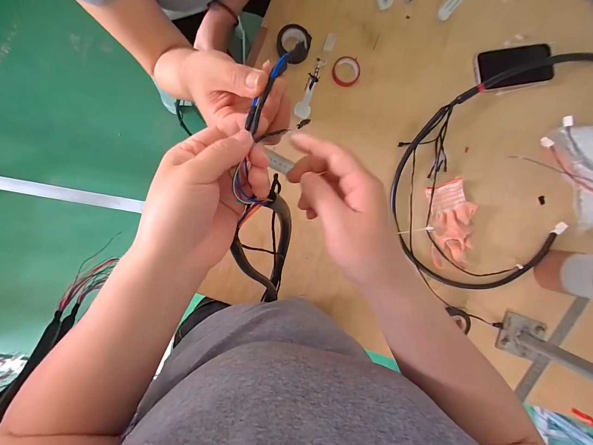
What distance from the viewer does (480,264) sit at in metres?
0.527

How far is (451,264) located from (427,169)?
19.1 centimetres

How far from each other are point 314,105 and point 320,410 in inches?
18.58

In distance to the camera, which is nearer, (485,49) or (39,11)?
(485,49)

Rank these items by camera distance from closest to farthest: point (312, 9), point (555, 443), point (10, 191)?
point (312, 9), point (555, 443), point (10, 191)

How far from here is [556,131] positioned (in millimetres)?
526

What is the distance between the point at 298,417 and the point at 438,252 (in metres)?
0.449

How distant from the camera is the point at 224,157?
0.595 feet

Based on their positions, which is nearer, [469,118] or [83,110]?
[469,118]

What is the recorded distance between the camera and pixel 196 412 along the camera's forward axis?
157 mm

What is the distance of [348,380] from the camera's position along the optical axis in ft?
0.658

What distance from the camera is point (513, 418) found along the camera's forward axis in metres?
0.228

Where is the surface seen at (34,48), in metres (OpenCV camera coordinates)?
(-0.993, -0.661, 1.043)

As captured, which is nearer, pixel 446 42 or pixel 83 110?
pixel 446 42

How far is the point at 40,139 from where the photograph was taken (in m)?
1.163

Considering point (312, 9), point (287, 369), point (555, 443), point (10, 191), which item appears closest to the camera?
point (287, 369)

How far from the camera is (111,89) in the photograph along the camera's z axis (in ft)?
3.847

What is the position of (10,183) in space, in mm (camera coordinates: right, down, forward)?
(-1148, -158, 1105)

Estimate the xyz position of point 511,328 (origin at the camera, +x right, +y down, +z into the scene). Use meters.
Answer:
(0.428, 0.213, 0.550)

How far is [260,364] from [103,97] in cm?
141.5

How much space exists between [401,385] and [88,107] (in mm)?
1501

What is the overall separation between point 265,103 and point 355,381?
0.216m

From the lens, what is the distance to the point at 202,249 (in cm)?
18.9
